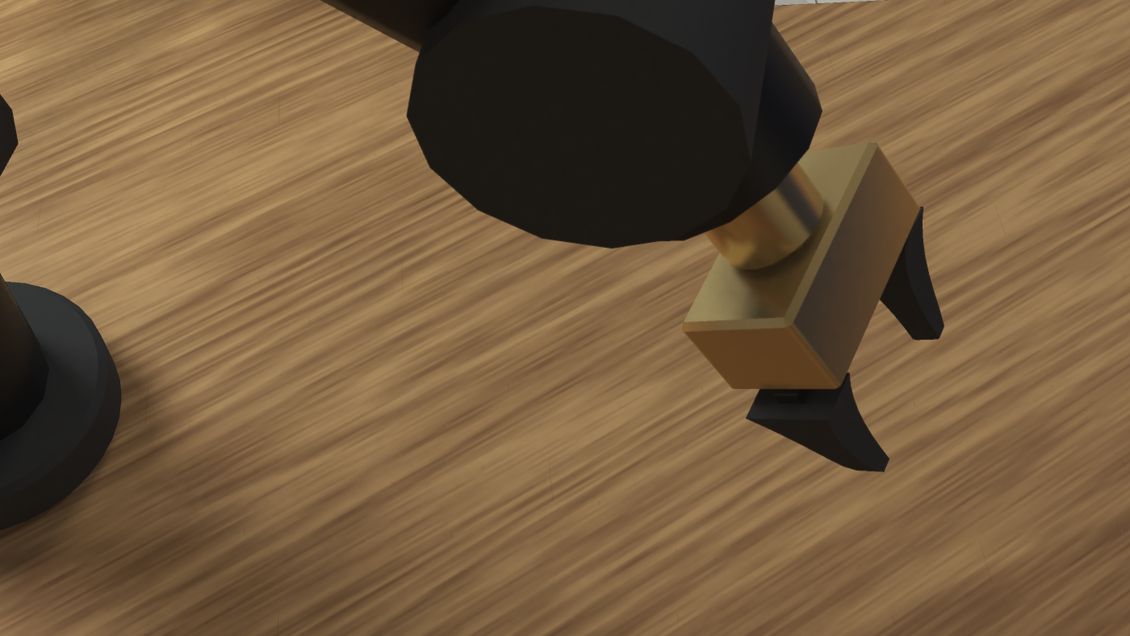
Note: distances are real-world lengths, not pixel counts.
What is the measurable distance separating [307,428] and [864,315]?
35.0 cm

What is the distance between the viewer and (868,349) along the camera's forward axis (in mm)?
781

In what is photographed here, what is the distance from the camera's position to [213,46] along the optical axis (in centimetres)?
91.7

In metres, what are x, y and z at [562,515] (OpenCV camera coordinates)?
(-0.001, 0.102, 0.723)

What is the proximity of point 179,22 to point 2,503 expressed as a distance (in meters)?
0.372

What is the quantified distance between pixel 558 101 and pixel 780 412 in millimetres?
167

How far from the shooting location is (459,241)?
825 mm

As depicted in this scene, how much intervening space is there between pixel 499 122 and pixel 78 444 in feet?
1.251

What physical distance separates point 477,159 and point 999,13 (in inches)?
23.57

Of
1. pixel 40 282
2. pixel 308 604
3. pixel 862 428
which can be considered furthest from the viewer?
pixel 40 282

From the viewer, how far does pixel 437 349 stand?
781 mm

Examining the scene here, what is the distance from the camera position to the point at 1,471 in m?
0.698

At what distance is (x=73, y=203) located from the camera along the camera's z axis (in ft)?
2.762

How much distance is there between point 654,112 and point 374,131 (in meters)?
0.484

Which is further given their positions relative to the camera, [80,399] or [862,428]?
[80,399]

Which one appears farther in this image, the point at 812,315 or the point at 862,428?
the point at 862,428

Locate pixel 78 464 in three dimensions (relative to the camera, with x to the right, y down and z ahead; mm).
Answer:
(-250, 75, 720)

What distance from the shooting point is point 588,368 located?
0.774 metres

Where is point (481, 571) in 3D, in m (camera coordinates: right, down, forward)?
(-0.042, 0.127, 0.705)

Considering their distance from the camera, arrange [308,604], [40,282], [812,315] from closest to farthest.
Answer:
[812,315] → [308,604] → [40,282]

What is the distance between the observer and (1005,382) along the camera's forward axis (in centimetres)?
76.8

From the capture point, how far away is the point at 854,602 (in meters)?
0.695
